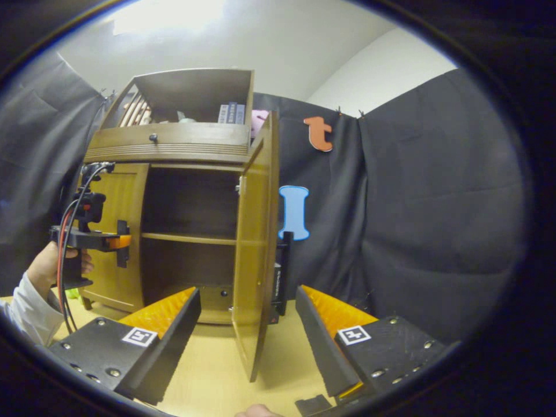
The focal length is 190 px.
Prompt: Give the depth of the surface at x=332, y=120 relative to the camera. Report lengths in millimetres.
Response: Depth: 1135 mm.

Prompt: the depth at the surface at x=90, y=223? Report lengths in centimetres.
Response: I'd estimate 32.8 cm.

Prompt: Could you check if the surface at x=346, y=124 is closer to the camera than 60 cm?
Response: no

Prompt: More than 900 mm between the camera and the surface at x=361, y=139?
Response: yes

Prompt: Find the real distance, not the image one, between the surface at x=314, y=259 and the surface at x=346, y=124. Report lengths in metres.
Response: My estimate is 1.061 m.

